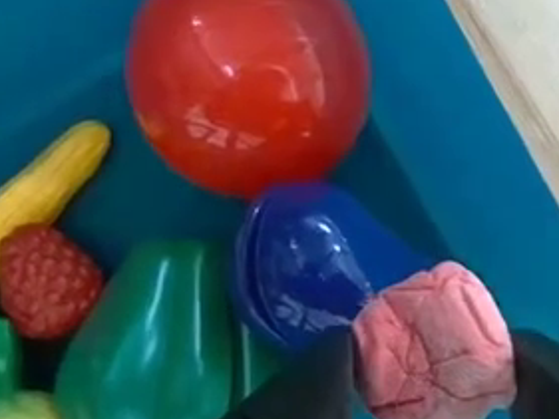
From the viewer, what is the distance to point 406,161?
0.177 m

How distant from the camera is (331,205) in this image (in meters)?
0.128

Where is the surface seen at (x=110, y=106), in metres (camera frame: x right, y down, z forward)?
(-0.043, -0.027, 0.179)

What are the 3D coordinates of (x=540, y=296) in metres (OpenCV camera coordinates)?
(0.075, 0.025, 0.176)

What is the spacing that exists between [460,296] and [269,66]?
0.208ft

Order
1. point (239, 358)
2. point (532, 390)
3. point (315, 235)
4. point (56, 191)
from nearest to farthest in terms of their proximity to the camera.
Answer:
point (532, 390), point (315, 235), point (239, 358), point (56, 191)

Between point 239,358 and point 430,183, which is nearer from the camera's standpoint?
point 239,358

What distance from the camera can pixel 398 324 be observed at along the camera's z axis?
98mm

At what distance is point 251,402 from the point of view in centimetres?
7.8

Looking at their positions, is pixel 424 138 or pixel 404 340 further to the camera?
pixel 424 138

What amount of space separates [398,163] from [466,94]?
0.027 meters

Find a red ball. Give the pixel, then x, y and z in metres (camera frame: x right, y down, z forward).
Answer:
[249, 72], at (-0.005, -0.027, 0.134)

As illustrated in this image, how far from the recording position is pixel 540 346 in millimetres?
93

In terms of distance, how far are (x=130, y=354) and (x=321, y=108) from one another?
0.067 m

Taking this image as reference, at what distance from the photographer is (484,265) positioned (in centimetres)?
17.7

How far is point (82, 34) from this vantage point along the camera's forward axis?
0.179 metres

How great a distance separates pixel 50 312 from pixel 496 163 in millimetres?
122

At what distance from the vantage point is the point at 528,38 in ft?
0.582
